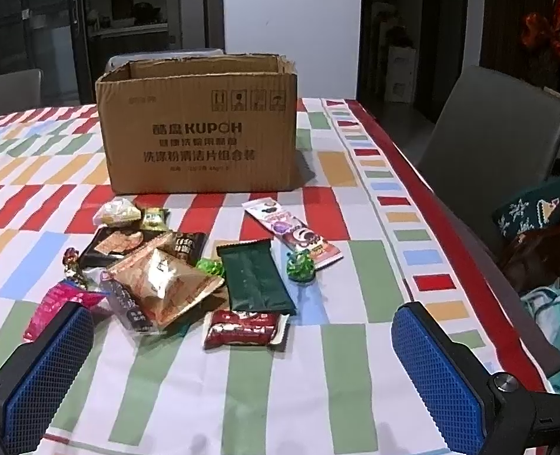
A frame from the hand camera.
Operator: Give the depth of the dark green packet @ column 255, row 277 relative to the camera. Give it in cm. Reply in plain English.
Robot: Along the camera's viewing axis, the dark green packet @ column 255, row 277 is 31.5 cm out.
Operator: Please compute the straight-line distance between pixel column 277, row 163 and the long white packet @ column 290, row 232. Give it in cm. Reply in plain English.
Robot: The vector from pixel column 277, row 163 to the long white packet @ column 290, row 232 has a length of 10.3 cm.
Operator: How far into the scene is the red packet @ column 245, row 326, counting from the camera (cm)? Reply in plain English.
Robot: Along the camera's viewing axis, the red packet @ column 245, row 326 is 25.9 cm out.
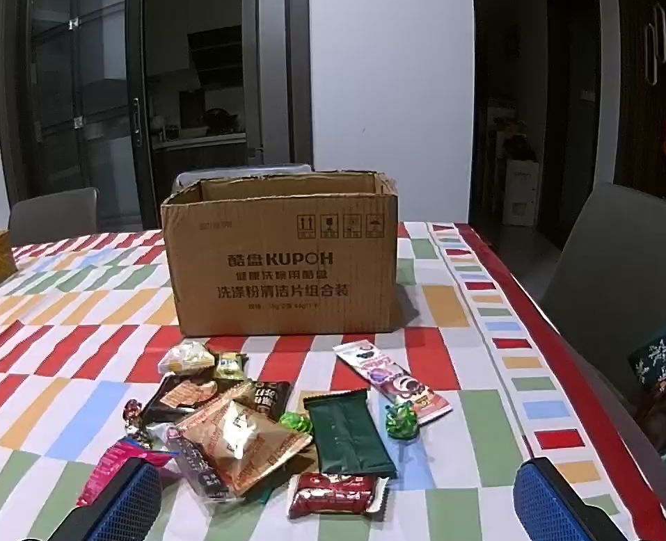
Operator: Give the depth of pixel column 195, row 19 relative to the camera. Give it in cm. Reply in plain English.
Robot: Along the camera's viewing axis, pixel column 195, row 19 is 323.9 cm out.
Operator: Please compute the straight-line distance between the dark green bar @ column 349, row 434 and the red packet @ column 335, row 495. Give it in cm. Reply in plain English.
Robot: The vector from the dark green bar @ column 349, row 434 to the red packet @ column 335, row 495 has a length of 6.3 cm.
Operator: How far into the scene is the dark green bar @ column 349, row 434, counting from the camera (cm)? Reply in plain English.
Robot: Along the camera's viewing axis, the dark green bar @ column 349, row 434 is 29.6 cm out.
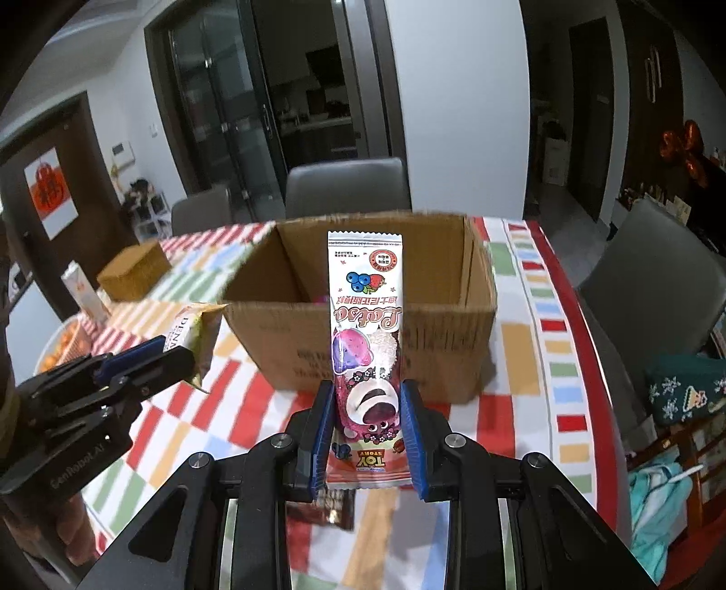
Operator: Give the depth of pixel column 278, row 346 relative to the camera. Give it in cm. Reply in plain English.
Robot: Along the camera's viewing axis, pixel column 278, row 346 is 24.8 cm out.
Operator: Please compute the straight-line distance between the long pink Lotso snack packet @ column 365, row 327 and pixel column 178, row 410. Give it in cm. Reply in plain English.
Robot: The vector from the long pink Lotso snack packet @ column 365, row 327 to pixel column 178, row 410 has a length of 35.7 cm.
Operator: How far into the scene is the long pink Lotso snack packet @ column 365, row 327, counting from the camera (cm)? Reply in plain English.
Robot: Along the camera's viewing axis, the long pink Lotso snack packet @ column 365, row 327 is 12.6 cm out.
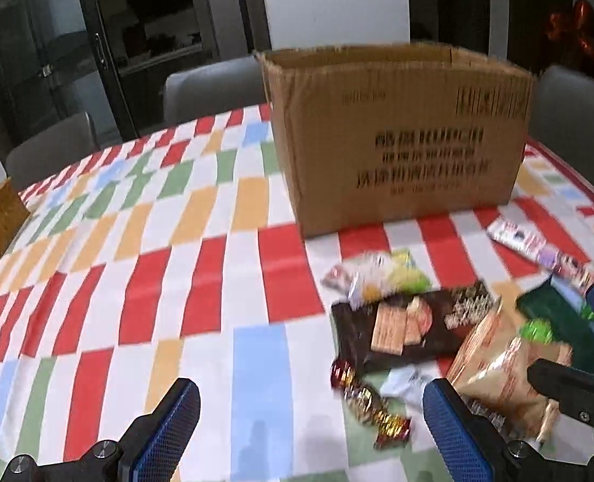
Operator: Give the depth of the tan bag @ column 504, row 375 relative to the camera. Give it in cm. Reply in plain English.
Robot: Along the camera's viewing axis, the tan bag @ column 504, row 375 is 14.4 cm out.
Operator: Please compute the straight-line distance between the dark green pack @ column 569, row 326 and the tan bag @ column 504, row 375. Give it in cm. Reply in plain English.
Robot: The vector from the dark green pack @ column 569, row 326 to the tan bag @ column 504, row 375 has a length of 9.8 cm.
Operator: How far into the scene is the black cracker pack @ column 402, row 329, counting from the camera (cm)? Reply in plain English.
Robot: Along the camera's viewing axis, the black cracker pack @ column 402, row 329 is 19.9 cm out.
